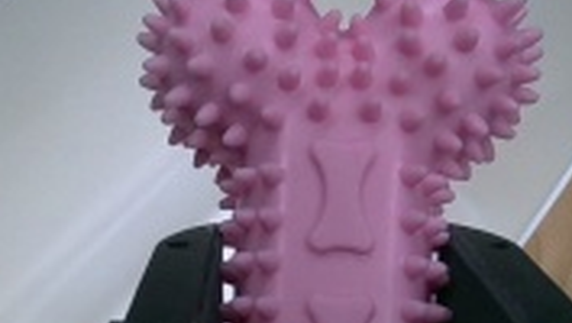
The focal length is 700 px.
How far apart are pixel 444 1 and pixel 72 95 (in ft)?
0.74

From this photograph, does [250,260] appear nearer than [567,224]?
Yes

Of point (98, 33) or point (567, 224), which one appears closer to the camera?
point (98, 33)

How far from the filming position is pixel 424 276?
0.09 metres

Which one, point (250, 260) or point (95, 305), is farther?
point (95, 305)

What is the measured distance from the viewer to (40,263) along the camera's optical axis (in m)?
0.32

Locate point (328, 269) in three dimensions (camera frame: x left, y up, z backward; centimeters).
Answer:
(-0.5, -1.3, -8.2)

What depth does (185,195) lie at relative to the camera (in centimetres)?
35.4

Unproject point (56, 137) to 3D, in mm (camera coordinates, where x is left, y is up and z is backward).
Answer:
(96, 10, -294)

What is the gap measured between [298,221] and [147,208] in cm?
27.4

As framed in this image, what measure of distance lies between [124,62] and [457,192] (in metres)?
0.17

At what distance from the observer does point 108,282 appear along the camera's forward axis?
1.075 ft

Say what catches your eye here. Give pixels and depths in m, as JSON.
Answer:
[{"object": "pink spiky bone toy", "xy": [337, 256], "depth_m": 0.083}]

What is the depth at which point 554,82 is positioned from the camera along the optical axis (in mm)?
282

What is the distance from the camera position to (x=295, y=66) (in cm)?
8.7

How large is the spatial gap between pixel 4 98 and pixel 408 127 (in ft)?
0.70

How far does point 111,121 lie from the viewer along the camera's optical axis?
316 millimetres

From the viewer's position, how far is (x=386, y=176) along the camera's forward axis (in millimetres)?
87
